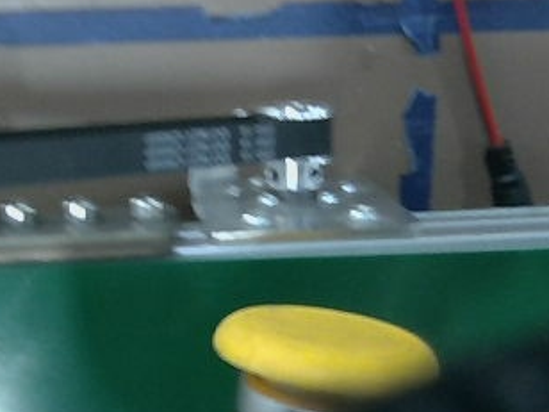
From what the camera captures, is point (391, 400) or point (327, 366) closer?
point (391, 400)

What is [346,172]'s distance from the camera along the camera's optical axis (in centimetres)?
25.4

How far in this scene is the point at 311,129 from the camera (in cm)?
20.7

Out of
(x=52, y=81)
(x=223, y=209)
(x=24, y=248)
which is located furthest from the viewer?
(x=52, y=81)

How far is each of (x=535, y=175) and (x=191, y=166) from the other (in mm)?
119

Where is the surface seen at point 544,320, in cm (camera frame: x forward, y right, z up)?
(19.2, 6.2, -2.6)

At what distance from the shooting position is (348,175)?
0.25 m

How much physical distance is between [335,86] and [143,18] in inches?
2.34

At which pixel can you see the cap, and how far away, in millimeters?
(327, 350), 161 millimeters

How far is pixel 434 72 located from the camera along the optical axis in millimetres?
250

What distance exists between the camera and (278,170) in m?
0.21

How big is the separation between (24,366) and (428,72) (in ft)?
0.47

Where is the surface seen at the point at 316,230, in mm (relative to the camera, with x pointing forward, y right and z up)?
(187, 9, -6)

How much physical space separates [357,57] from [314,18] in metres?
0.02

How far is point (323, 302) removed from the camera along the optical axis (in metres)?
0.18

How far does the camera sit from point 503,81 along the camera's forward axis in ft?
0.83

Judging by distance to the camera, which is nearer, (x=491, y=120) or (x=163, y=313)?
(x=163, y=313)

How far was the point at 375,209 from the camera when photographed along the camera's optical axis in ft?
0.65
